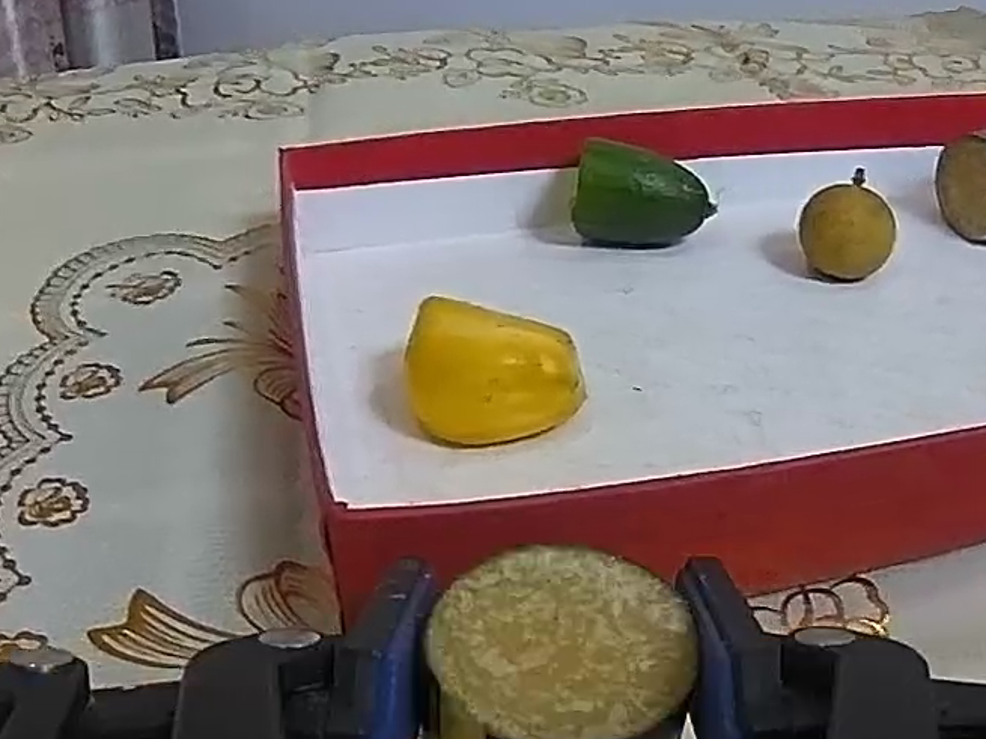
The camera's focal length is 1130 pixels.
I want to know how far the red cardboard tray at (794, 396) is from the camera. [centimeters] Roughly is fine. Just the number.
28
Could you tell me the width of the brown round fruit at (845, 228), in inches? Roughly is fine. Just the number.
1
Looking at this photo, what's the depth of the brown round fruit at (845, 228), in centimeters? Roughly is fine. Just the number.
32
